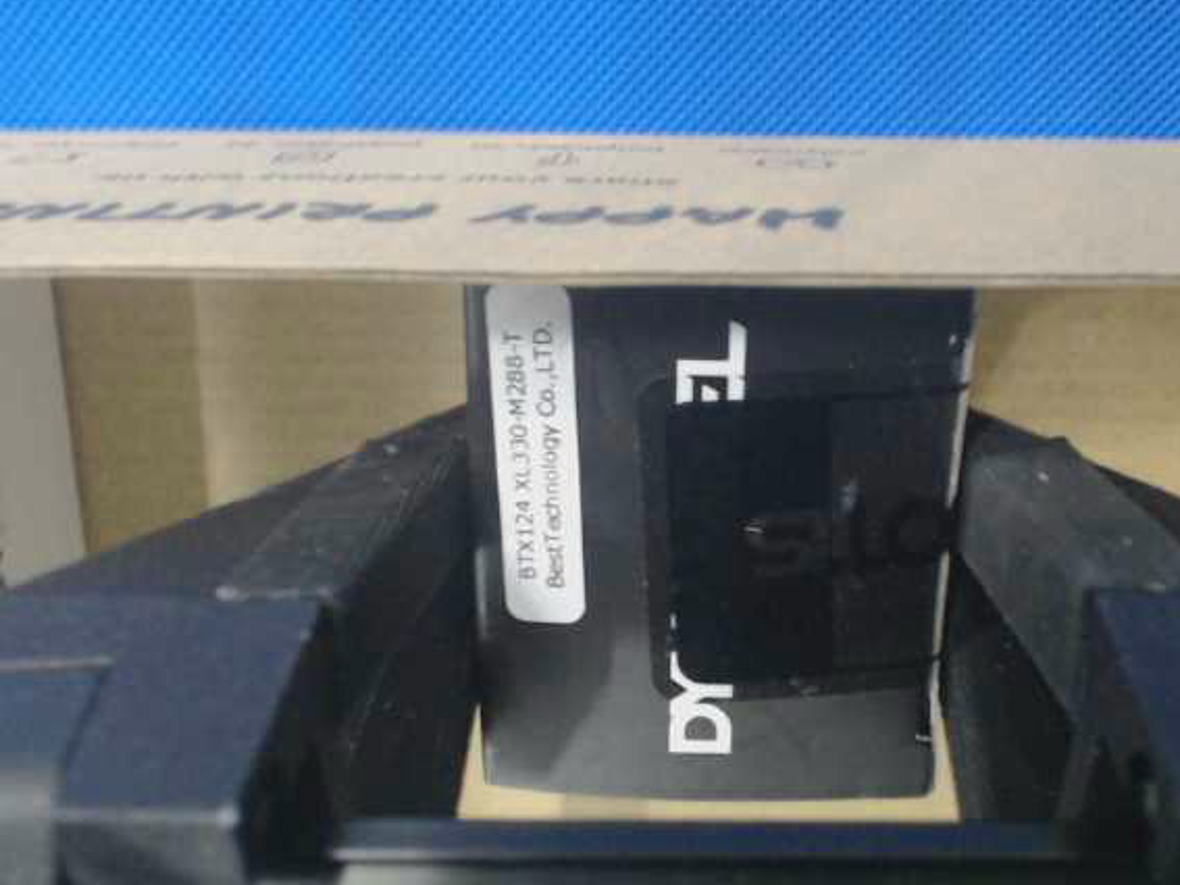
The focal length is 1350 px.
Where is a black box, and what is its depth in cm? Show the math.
Location: (714, 469)
Edge pixels: (478, 539), (946, 545)
Span in pixels = √((946 − 478)² + (545 − 539)²) = 468 px
True span ≈ 4.5 cm
Distance = focal length × true span ÷ span in pixels = 1350 × 4.5 ÷ 468 = 13.0 cm
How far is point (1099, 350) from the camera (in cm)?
18.1
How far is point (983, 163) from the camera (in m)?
0.15
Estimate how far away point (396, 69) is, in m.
0.17
